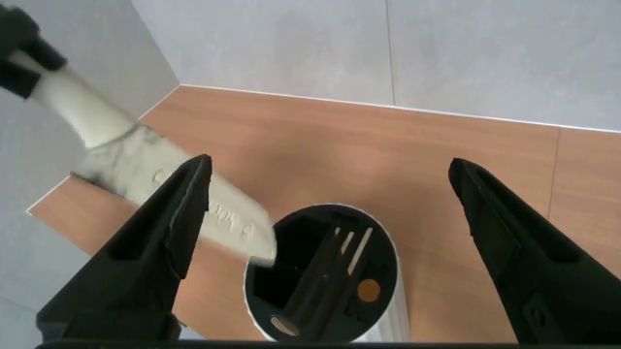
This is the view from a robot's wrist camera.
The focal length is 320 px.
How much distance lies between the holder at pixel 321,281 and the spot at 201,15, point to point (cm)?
Roughly 84.2 cm
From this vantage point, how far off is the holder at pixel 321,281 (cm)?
Roughly 29.5 cm
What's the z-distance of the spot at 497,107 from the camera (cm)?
Roughly 63.6 cm
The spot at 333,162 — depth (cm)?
Roughly 71.7 cm
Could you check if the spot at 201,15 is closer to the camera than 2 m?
Yes
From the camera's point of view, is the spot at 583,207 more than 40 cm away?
Yes
